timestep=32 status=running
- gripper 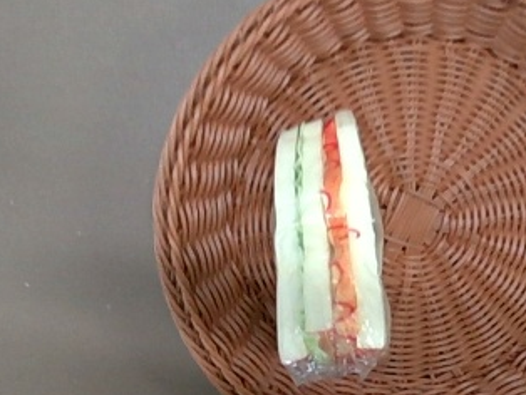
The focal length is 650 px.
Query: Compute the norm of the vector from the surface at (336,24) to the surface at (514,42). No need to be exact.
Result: 10 centimetres.
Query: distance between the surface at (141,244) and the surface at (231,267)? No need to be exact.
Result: 6 centimetres.
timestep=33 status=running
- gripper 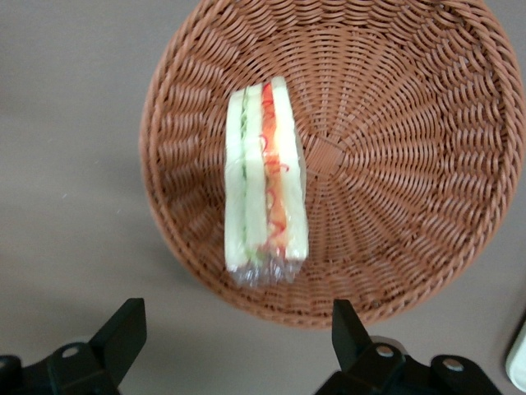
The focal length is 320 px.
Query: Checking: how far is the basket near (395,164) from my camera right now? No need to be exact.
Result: 28 centimetres.
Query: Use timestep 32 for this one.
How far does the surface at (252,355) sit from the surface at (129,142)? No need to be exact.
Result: 15 centimetres.
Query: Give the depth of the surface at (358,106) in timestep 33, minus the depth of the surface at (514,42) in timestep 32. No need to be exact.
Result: -10 centimetres.
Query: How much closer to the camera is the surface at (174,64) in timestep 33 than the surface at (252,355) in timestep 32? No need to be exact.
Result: 16 centimetres.
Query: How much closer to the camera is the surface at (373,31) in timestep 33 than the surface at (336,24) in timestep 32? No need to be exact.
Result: 11 centimetres.
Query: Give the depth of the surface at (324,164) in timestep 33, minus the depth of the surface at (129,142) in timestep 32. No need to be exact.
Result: -14 centimetres.
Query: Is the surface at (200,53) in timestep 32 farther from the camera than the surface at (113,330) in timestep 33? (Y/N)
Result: Y.
